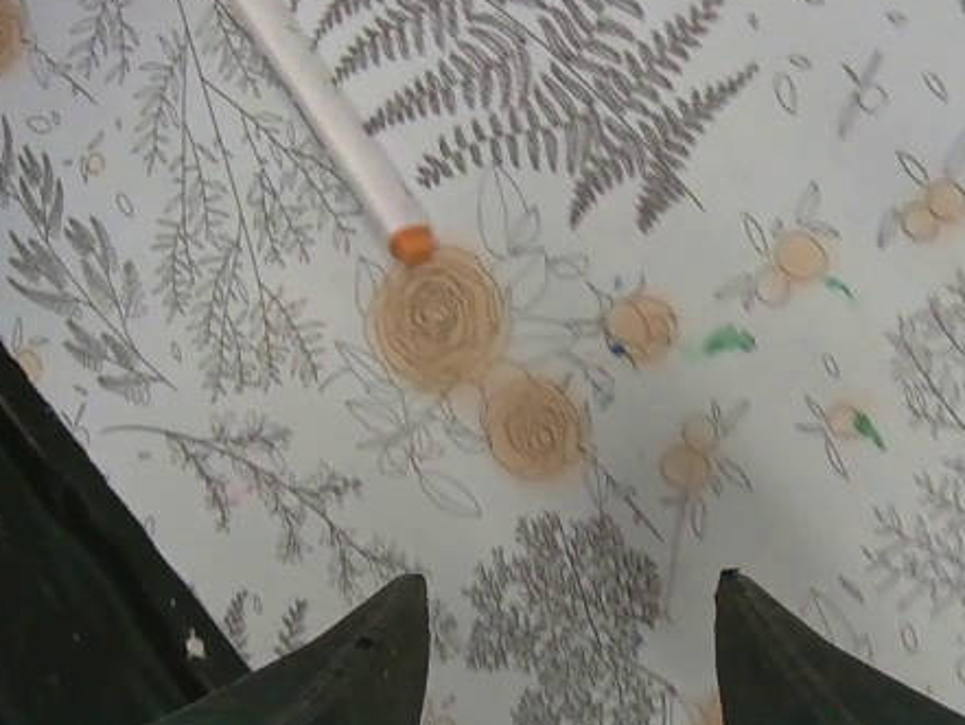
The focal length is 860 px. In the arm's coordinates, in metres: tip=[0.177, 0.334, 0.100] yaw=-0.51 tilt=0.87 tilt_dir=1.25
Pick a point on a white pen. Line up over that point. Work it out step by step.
White pen: pixel (257, 3)
Spot straight below the gripper: (646, 549)
Error right in the image ≈ -0.111 m
Error up in the image ≈ 0.155 m
Image right, in the arm's axes = (cos(yaw), sin(yaw)) = (cos(-0.51), sin(-0.51)) = (0.873, -0.488)
Image up, in the arm's axes = (-sin(yaw), cos(yaw)) = (0.488, 0.873)
Move = error right · image right + error up · image up = -0.111 · (0.873, -0.488) + 0.155 · (0.488, 0.873) = (-0.021, 0.189) m
New position = tip + move = (0.177, 0.334) + (-0.021, 0.189) = (0.156, 0.523) m
Length of the move = √((-0.021)² + 0.189²) = 0.190 m
Lined up to begin with (within 0.02 m)? 0.190 ≥ 0.02, so no
